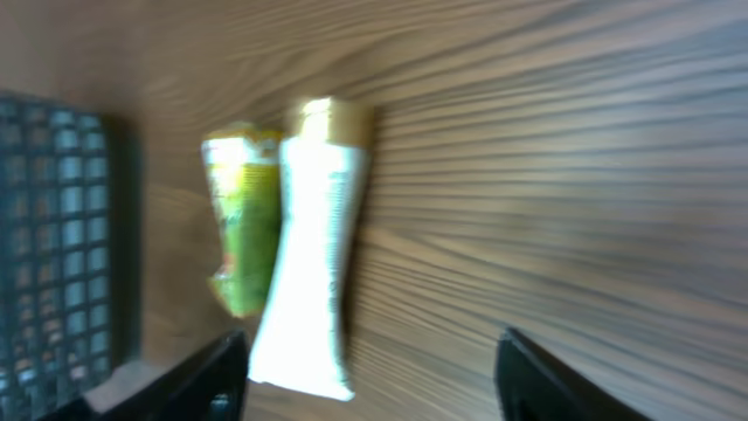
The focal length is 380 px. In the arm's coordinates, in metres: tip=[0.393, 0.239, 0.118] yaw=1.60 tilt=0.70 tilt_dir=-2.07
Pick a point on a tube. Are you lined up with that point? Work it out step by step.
Tube: at (297, 350)
Where the gripper would land, going straight down: (517, 257)
Offset right in the image ≈ -0.129 m
Offset up in the image ≈ -0.075 m
Image right, in the arm's axes = (cos(yaw), sin(yaw)) = (cos(1.60), sin(1.60)) = (-0.029, 1.000)
Image up, in the arm's axes = (-sin(yaw), cos(yaw)) = (-1.000, -0.029)
Move = offset right * image right + offset up * image up = -0.129 * (-0.029, 1.000) + (-0.075) * (-1.000, -0.029) = (0.079, -0.127) m
Goal = tip + move = (0.393, 0.239) + (0.079, -0.127) = (0.472, 0.112) m
Length of the move = sqrt(0.079^2 + (-0.127)^2) = 0.150 m
Lined up (within 0.02 m)? 0.150 >= 0.02, so no
